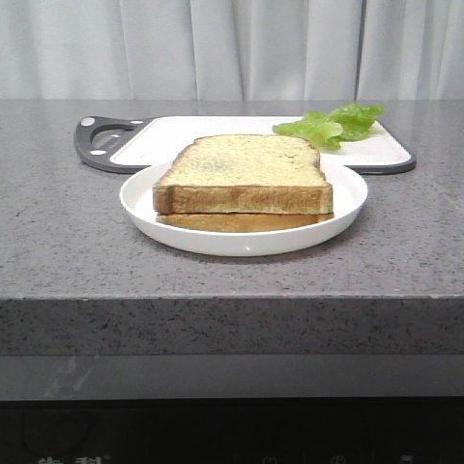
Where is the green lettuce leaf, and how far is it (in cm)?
(351, 121), 54.7 cm
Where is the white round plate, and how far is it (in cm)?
(136, 187), 37.7 cm
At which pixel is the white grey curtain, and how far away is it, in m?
(10, 50), 0.819 m
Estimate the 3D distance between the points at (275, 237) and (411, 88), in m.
0.671
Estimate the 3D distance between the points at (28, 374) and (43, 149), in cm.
69.5
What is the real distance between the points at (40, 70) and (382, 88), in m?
0.606
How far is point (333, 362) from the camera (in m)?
0.301
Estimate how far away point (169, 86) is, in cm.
83.4
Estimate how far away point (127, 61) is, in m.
0.819
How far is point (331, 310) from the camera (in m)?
0.262
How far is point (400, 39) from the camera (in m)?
0.826
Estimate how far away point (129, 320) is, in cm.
26.3
